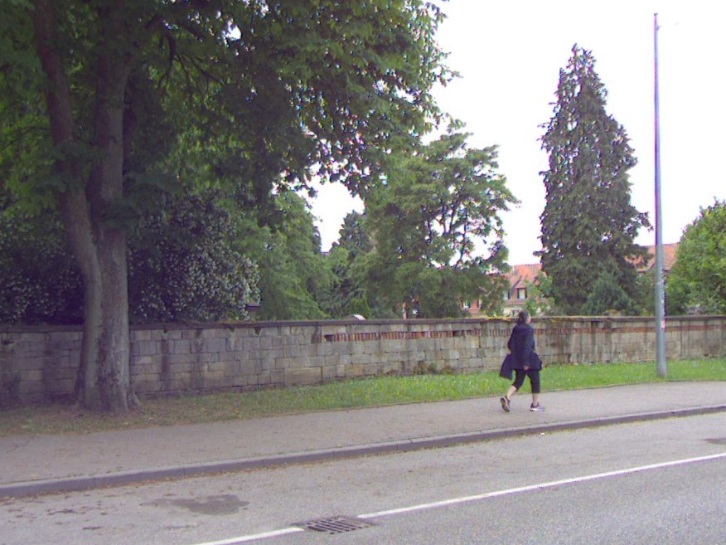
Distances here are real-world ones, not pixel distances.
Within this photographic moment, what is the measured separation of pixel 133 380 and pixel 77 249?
3.21m

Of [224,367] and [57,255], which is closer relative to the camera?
[57,255]

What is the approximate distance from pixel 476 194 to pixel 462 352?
36.5 m

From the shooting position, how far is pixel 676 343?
26915 millimetres

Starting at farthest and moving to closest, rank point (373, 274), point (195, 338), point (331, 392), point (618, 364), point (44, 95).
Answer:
point (373, 274) > point (618, 364) > point (195, 338) > point (331, 392) > point (44, 95)

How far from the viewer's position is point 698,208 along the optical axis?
36227mm

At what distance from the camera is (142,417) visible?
11223mm

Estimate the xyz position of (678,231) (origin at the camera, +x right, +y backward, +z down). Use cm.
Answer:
(1286, -3581, -160)

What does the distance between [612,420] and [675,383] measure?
5320mm

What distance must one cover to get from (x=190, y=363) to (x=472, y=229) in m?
49.4

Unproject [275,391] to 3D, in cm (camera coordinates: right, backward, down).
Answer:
(-157, -1434, 202)

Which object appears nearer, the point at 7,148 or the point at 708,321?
the point at 7,148

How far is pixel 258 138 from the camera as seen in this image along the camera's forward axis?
48.9 ft

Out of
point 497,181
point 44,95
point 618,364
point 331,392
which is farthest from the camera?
point 497,181

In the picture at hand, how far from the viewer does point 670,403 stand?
47.2 ft

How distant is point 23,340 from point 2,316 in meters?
0.71

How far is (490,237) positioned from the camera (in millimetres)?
60102

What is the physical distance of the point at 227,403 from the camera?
12.7 m

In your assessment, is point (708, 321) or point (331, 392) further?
point (708, 321)

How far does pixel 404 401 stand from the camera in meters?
13.5

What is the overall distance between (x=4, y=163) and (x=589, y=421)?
12.8 meters

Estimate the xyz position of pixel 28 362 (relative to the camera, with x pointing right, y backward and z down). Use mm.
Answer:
(-5780, -13472, 1486)

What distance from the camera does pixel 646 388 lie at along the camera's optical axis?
52.3 ft
